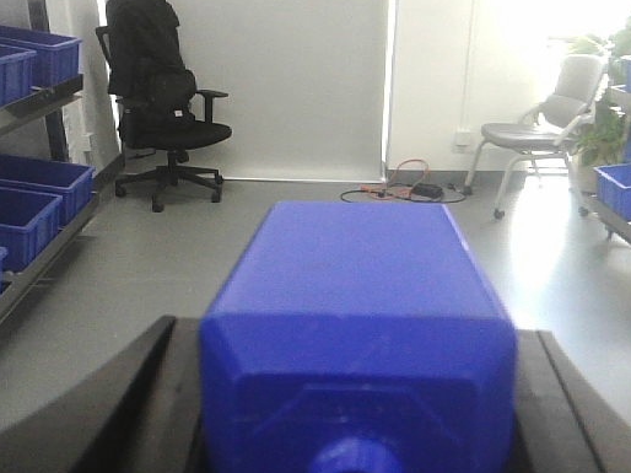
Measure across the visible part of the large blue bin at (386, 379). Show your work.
Real size ≈ 4.0 cm
Endpoints: (201, 379), (512, 379)
Size in pixels = 512 - 201 = 311 px
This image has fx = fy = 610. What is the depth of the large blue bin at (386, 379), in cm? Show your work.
Distance from the camera = focal length × real size / size in pixels = 610 × 4.0 / 311 = 7.8 cm
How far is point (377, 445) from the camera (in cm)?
7.7
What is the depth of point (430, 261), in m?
0.10
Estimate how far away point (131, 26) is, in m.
3.06
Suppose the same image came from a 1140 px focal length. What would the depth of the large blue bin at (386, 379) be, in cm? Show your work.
Distance from the camera = focal length × real size / size in pixels = 1140 × 4.0 / 311 = 14.7 cm
